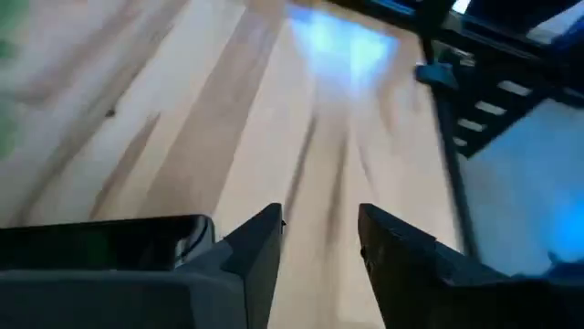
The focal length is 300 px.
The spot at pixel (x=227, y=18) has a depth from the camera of 0.331 m.
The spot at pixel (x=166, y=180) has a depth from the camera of 0.205 m.
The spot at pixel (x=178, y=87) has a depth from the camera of 0.255 m.
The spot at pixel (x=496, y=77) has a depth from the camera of 0.460 m.
